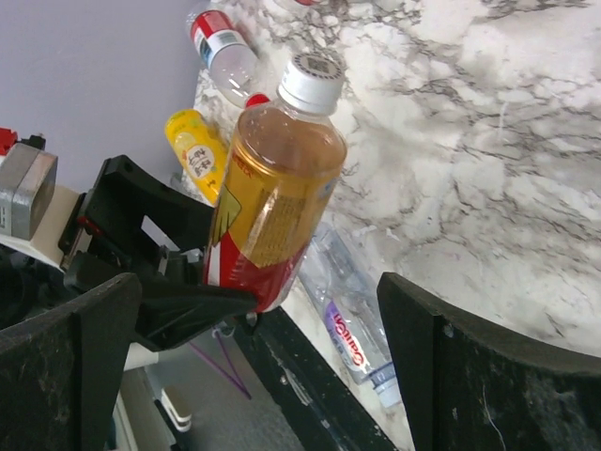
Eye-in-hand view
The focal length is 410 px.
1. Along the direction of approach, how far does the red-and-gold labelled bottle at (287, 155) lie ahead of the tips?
Looks like 0.082 metres.
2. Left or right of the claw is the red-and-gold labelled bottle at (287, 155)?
Right, I think.
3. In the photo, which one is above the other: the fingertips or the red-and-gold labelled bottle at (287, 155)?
In the photo, the red-and-gold labelled bottle at (287, 155) is above the fingertips.
